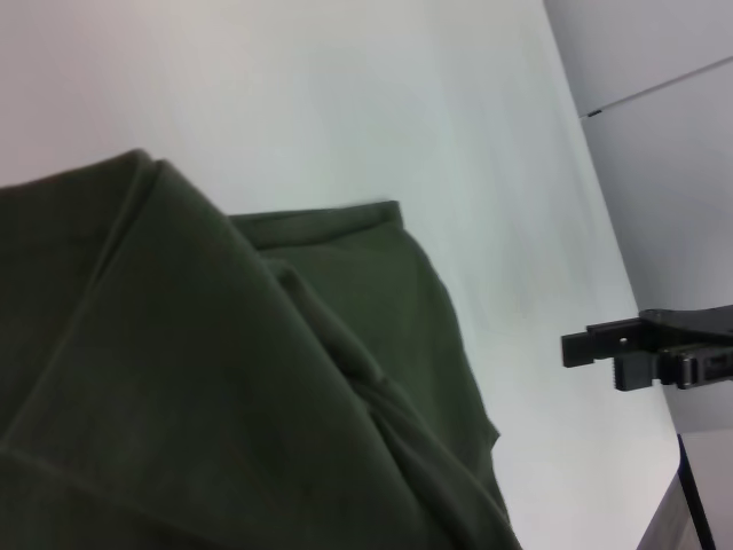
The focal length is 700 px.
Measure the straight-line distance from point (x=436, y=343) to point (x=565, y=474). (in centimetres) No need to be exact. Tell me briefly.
Roughly 18 centimeters in a straight line.

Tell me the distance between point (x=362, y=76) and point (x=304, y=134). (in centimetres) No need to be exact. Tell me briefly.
approx 8 centimeters

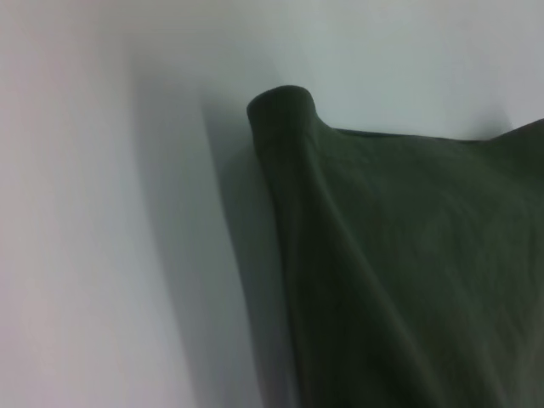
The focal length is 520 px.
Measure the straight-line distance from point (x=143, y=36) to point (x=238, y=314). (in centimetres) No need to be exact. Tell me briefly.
Roughly 12 centimeters in a straight line.

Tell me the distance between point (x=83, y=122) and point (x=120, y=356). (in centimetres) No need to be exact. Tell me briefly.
approx 8 centimeters

